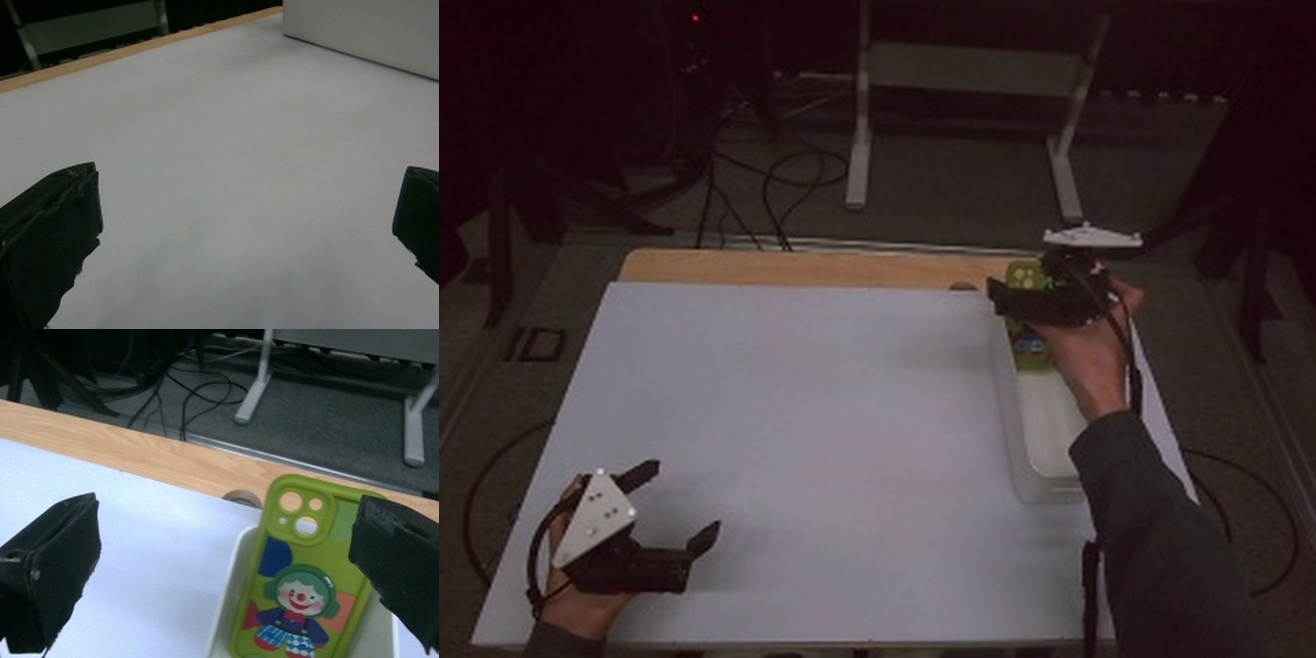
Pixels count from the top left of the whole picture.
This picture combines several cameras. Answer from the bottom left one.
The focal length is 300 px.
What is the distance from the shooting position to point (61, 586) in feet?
0.221

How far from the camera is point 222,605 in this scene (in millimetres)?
177

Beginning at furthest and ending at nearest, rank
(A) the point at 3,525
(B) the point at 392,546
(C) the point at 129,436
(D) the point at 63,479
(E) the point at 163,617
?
(C) the point at 129,436 > (D) the point at 63,479 > (A) the point at 3,525 > (E) the point at 163,617 > (B) the point at 392,546

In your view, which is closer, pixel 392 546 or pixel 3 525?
pixel 392 546

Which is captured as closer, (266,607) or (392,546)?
(392,546)

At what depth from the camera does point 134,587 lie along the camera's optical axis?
27.2 cm

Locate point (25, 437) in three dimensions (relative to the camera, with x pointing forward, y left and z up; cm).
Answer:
(42.3, 29.2, 8.4)

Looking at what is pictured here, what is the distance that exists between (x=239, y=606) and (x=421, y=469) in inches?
55.05

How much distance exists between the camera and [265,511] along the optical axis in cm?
19.1

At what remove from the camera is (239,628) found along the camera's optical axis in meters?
0.222

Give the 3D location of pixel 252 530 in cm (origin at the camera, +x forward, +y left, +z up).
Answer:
(20.9, -2.3, -2.6)

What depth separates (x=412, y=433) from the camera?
1406 mm

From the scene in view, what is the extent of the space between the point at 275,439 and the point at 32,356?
1162 millimetres

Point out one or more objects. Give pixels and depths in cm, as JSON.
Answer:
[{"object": "green phone case", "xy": [298, 582], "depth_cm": 20.3}]

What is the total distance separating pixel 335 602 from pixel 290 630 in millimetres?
38

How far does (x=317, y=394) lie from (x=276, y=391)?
21.9cm

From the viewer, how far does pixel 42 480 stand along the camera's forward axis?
1.139ft

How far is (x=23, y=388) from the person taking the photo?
153.9cm
